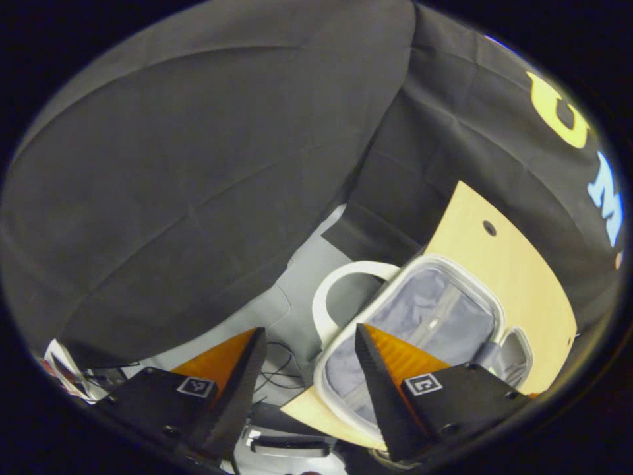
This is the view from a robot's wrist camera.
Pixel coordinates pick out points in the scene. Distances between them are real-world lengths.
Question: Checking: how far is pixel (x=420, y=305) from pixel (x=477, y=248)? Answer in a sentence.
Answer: The real-world distance between pixel (x=420, y=305) and pixel (x=477, y=248) is approximately 0.341 metres.

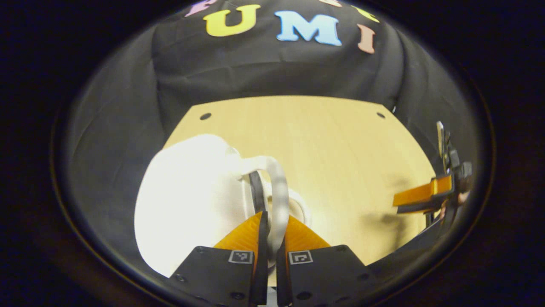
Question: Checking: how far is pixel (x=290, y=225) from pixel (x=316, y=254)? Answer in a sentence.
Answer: The real-world distance between pixel (x=290, y=225) and pixel (x=316, y=254) is approximately 0.053 metres.

